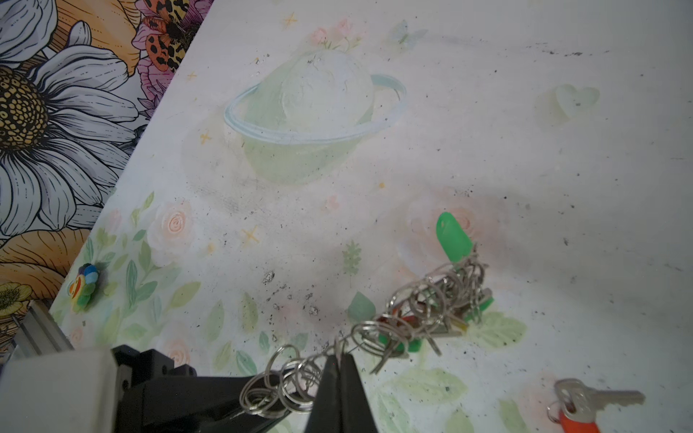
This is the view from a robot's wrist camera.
**Would a 92 millimeters advance of the TCP along its approach vector fall short of the green tag near [451, 236]? Write 1 for yes and 0 for no.**
1

**In the left-right direction, how far is the green tag near [451, 236] from the fingers (mm)? Use a full sentence.**
The lateral move that lines the hand up with the green tag near [451, 236] is 112 millimeters to the right.

